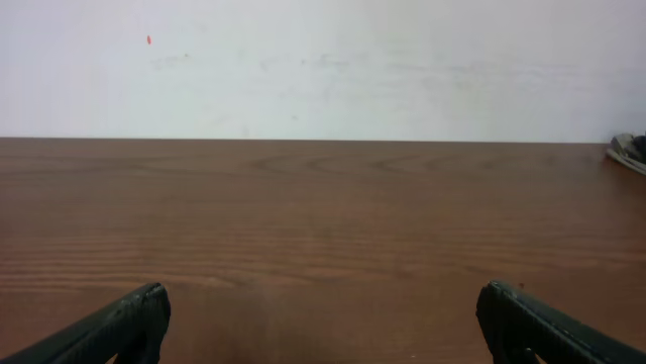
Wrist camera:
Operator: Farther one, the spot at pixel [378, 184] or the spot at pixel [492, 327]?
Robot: The spot at pixel [378, 184]
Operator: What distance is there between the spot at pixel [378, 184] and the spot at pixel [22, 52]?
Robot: 58.2 cm
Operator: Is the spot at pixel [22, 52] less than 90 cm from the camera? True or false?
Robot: True
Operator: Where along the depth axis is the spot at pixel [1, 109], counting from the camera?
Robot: 53.8 cm
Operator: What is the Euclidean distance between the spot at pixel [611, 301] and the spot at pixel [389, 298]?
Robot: 22.4 cm
